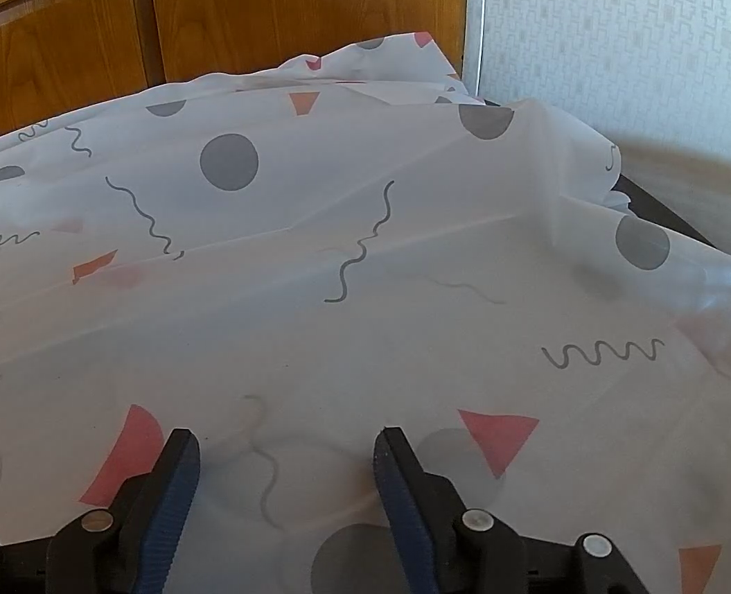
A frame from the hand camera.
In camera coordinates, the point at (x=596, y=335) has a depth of 17.0 cm.
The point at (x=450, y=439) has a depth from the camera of 12.8 cm.
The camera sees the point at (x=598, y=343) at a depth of 16.6 cm.
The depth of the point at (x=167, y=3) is 31.1 cm.
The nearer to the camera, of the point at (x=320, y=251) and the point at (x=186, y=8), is the point at (x=320, y=251).
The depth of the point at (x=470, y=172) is 21.2 cm.
